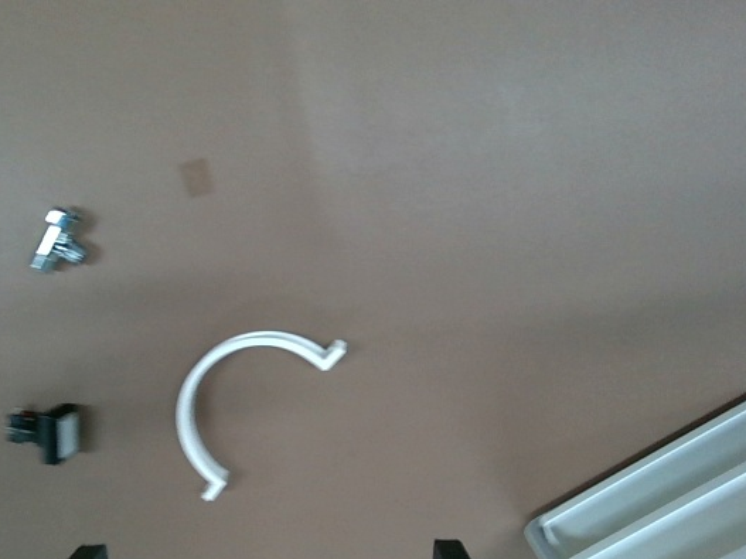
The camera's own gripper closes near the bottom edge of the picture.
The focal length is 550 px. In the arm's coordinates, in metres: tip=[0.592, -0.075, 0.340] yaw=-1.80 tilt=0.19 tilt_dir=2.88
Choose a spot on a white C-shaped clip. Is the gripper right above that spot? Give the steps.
White C-shaped clip: pixel (187, 406)
Spot straight below the gripper: (299, 309)
Gap right in the image ≈ -0.104 m
Gap up in the image ≈ -0.086 m
Image right, in the arm's axes = (cos(yaw), sin(yaw)) = (cos(-1.80), sin(-1.80)) = (-0.227, -0.974)
Image up, in the arm's axes = (-sin(yaw), cos(yaw)) = (0.974, -0.227)
Move = gap right × image right + gap up × image up = -0.104 × (-0.227, -0.974) + (-0.086) × (0.974, -0.227) = (-0.060, 0.121) m
New position = tip + move = (0.592, -0.075) + (-0.060, 0.121) = (0.532, 0.046) m
Length of the move = √((-0.060)² + 0.121²) = 0.135 m
Lined up (within 0.02 m)? 0.135 ≥ 0.02, so no
